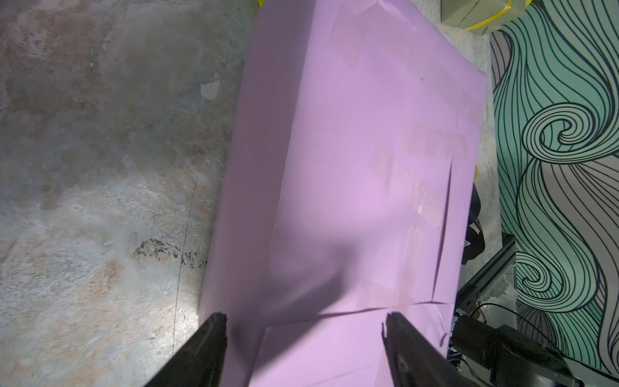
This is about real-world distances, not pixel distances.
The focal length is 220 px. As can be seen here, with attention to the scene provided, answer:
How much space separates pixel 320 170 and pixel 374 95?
47 millimetres

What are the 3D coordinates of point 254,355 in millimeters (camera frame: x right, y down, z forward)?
(-20, 60, 88)

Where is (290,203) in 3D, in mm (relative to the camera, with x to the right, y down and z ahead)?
(-6, 2, 90)

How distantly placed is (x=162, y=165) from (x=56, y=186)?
0.065 m

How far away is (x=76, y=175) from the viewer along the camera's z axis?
0.157 m

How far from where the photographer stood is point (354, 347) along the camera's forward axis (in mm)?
114

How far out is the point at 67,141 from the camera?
6.04 inches

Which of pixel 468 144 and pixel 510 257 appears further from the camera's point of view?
pixel 510 257

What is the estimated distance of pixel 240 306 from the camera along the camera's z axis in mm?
96

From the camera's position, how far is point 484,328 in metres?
0.369

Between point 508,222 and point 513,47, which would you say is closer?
point 513,47

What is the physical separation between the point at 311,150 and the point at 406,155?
0.062 metres

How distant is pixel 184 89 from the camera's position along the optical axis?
18.6cm

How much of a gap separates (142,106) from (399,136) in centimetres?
19.3

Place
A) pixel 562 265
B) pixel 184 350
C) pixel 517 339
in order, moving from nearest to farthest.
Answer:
pixel 184 350, pixel 517 339, pixel 562 265

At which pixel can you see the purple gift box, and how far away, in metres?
(351,167), 0.104 metres

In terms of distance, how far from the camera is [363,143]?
0.107 m

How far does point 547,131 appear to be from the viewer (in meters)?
0.464
